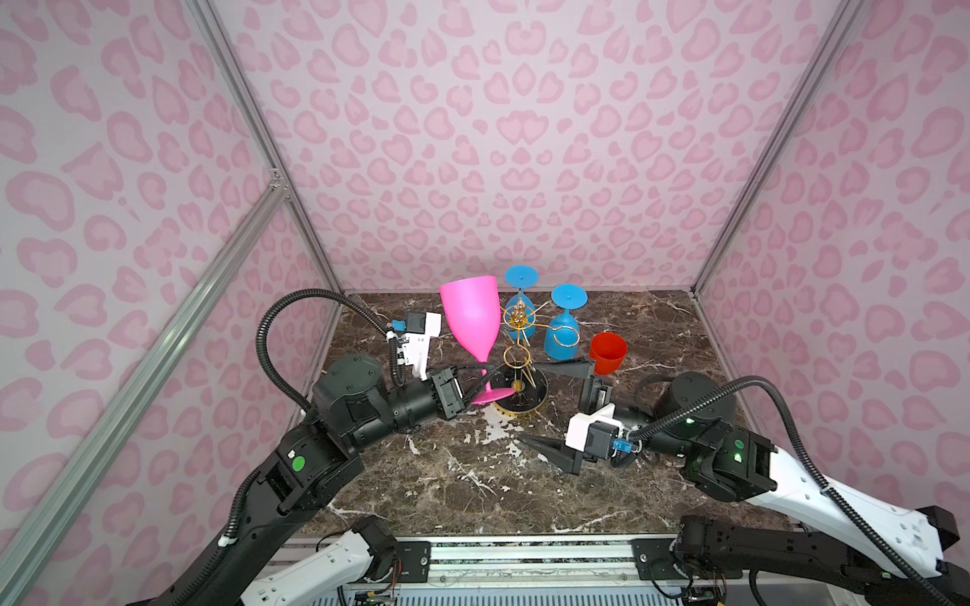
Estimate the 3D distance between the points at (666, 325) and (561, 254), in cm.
38.2
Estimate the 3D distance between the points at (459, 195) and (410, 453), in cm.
67.0
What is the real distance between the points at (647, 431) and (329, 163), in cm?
93.5
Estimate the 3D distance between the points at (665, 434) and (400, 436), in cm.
65.6
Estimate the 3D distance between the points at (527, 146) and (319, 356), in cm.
83.3
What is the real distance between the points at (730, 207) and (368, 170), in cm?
97.6
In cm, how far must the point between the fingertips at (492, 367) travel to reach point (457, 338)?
6.6
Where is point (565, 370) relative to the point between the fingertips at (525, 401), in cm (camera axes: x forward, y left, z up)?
-3.0, -4.7, 4.4
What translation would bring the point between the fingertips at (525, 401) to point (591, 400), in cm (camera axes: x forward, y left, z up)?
0.1, -8.8, 0.2
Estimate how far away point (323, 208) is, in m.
1.04
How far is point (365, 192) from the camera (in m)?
1.00
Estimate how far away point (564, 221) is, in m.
1.08
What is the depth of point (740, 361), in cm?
107.7
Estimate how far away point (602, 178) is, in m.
0.98
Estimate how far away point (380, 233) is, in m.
1.10
